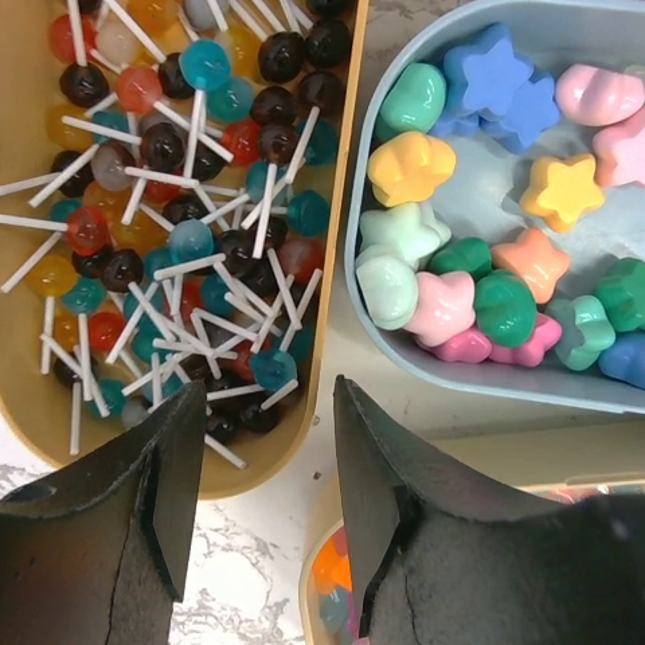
lateral offset of the beige tray near (22, 70) from the gripper fingers? Give it in centimetres. Round it.
Answer:
Maybe 7 centimetres left.
Ignoring left-right and up-down, how far ahead of the fingers along the approach axis is the beige tray near (22, 70)? Give it in centimetres. Round it.
Answer:
About 8 centimetres.
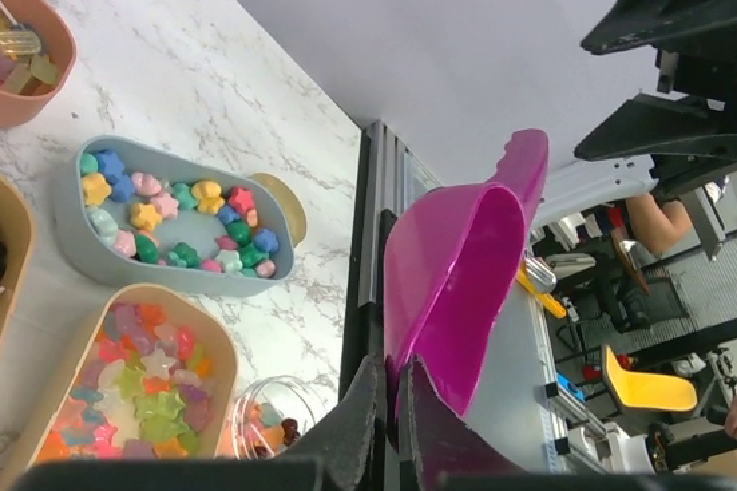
lateral offset of the tan tray near (15, 226) from the gripper fingers? Give it in centimetres. Round it.
Answer:
Maybe 22 centimetres left.
Ignoring left-right and up-down, how far ahead of the fingers along the approach axis is the tan tray near (15, 226)? Give it in centimetres. Round it.
Answer:
About 14 centimetres.
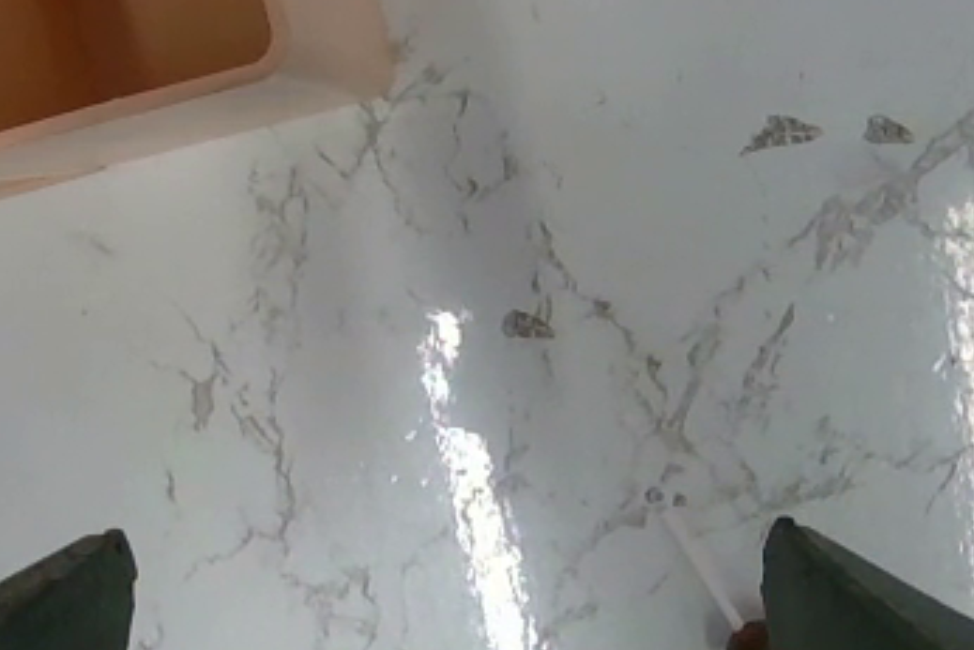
lateral offset of the white stick from the gripper fingers? Give it in centimetres. Round it.
Answer:
Maybe 5 centimetres right.
Ignoring left-right and up-down, how far ahead of the fingers along the approach axis is the white stick? Give it in centimetres. Round it.
Answer:
About 5 centimetres.
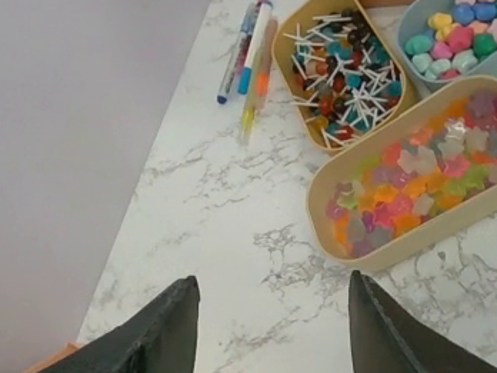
lateral offset of the pastel tray near (342, 167) from the gripper fingers? Give it in centimetres. Round it.
Answer:
Maybe 6 centimetres right.
Ignoring left-right and up-down, how far ahead of the fingers along the approach axis is the pastel tray near (342, 167)? Give it in centimetres. Round it.
Answer:
About 27 centimetres.
